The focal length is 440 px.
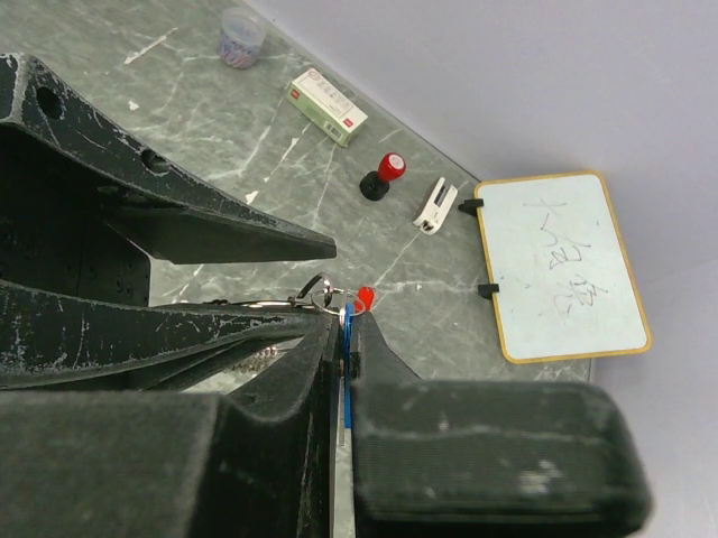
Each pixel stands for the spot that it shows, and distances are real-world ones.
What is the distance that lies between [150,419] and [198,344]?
0.109 m

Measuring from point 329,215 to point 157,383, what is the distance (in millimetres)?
489

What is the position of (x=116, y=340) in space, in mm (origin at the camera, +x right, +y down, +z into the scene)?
(-64, 19, 112)

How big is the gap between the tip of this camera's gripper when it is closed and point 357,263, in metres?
0.453

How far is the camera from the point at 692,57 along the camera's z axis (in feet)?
1.773

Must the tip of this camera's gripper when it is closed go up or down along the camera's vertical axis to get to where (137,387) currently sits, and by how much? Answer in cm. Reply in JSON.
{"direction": "down", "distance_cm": 1.8}

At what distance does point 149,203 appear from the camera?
13.7 centimetres

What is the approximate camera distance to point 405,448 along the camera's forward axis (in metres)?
0.031

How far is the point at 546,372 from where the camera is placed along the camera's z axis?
0.691 metres

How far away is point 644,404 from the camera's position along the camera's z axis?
68.1 cm

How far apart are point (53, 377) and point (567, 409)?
10.7 centimetres

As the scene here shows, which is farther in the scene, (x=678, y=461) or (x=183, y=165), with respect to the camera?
(x=678, y=461)

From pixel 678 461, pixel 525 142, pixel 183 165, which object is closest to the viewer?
pixel 183 165

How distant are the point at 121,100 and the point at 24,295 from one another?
53.7cm

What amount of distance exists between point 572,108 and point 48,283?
0.698 m

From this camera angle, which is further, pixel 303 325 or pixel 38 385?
pixel 303 325

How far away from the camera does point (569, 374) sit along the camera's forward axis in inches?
27.80

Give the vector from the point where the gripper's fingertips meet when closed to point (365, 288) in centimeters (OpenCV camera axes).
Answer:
(0.0, 1.3, 43.7)

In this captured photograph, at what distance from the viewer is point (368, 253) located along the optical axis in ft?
2.023

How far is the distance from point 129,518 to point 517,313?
671 millimetres

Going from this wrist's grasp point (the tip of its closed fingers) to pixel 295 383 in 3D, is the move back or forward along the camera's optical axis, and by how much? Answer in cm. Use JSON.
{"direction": "back", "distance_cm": 6.6}

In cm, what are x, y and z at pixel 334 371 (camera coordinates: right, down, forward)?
(-0.7, 2.3, 9.6)

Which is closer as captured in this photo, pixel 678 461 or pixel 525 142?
pixel 678 461

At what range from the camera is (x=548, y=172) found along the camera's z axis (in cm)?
74.7

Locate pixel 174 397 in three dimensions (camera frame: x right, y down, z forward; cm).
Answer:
(-1.5, 1.0, 3.4)

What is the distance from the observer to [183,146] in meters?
0.548

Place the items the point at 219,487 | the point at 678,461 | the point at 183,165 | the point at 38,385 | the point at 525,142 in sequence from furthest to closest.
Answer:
the point at 525,142
the point at 678,461
the point at 183,165
the point at 38,385
the point at 219,487
